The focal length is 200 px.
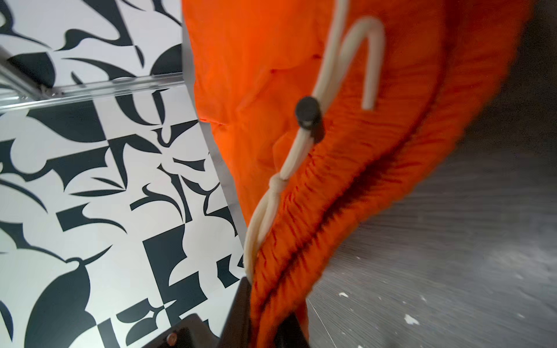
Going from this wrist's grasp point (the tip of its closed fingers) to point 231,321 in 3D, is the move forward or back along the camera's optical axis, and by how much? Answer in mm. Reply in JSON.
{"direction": "back", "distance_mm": 28}

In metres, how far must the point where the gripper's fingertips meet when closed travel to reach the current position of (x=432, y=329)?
0.13

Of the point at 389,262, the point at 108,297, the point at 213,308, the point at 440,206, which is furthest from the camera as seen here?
the point at 213,308

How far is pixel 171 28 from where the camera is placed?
1.700ft

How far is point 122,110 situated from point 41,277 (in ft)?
1.66

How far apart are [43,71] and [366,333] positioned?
84.8 centimetres

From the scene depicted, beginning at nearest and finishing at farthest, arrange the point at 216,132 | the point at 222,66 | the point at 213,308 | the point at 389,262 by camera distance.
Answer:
the point at 389,262 → the point at 222,66 → the point at 216,132 → the point at 213,308

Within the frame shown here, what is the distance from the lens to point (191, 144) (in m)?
0.73

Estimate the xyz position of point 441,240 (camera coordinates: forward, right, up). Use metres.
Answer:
(0.109, 0.098, -0.034)

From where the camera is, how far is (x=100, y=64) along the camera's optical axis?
551 mm

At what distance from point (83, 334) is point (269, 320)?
816 millimetres

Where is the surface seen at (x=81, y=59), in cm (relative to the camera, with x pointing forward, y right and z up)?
(51.5, -48.7, 28.9)

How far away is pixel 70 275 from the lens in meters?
0.56

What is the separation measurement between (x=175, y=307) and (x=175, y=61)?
2.509 ft

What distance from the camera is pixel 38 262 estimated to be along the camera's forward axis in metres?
0.54

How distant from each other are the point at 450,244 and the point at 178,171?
72.8 centimetres

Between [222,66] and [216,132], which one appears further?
[216,132]

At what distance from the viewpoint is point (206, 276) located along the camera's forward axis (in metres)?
0.70

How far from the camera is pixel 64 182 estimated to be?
1.908ft

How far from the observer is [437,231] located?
10.9 cm

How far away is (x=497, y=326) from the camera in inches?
3.85

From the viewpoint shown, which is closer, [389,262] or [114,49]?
[389,262]

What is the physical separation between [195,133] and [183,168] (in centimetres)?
12.9

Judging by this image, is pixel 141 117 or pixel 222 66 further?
pixel 141 117

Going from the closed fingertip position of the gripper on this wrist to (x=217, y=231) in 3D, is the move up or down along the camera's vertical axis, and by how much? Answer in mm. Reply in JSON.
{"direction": "down", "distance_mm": 144}

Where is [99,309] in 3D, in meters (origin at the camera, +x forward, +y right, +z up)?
(0.581, -0.497, -0.373)

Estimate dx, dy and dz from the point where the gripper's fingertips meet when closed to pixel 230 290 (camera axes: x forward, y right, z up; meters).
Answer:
(0.630, -0.130, -0.348)
